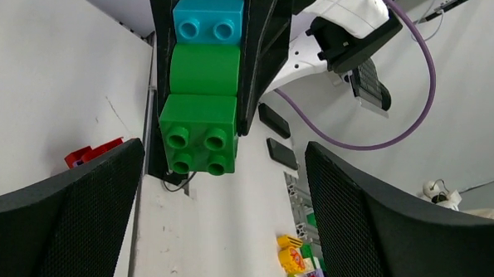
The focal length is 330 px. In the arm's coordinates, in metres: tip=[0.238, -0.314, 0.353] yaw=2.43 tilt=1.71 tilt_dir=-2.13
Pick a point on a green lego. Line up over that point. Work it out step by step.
Green lego: pixel (197, 123)
Spot straight below the gripper: (222, 145)
Gap right in the image ≈ -0.020 m
Gap up in the image ≈ -0.005 m, after correcting for the viewing angle (in raw pixels, the point is above the landing spot)
Image right, in the arm's axes = (cos(yaw), sin(yaw)) = (cos(2.43), sin(2.43)) = (-0.757, 0.653)
Image up, in the arm's axes = (-sin(yaw), cos(yaw)) = (-0.653, -0.757)
Move = gap right * image right + gap up * image up = -0.020 * (-0.757, 0.653) + (-0.005) * (-0.653, -0.757) = (0.018, -0.009) m
Goal = tip + move = (0.238, -0.314) + (0.018, -0.009) = (0.256, -0.323) m
Distance to move = sqrt(0.018^2 + (-0.009)^2) = 0.02012 m
Lined up to begin with (within 0.02 m)? 0.02012 >= 0.02, so no
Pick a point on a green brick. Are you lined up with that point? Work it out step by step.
Green brick: pixel (202, 68)
Spot straight below the gripper: (222, 145)
Gap right in the image ≈ -0.028 m
Gap up in the image ≈ 0.021 m
Image right, in the arm's axes = (cos(yaw), sin(yaw)) = (cos(2.43), sin(2.43)) = (-0.757, 0.653)
Image up, in the arm's axes = (-sin(yaw), cos(yaw)) = (-0.653, -0.757)
Move = gap right * image right + gap up * image up = -0.028 * (-0.757, 0.653) + 0.021 * (-0.653, -0.757) = (0.007, -0.034) m
Goal = tip + move = (0.238, -0.314) + (0.007, -0.034) = (0.245, -0.348) m
Distance to move = sqrt(0.007^2 + (-0.034)^2) = 0.035 m
Lined up (within 0.02 m)? 0.035 >= 0.02, so no
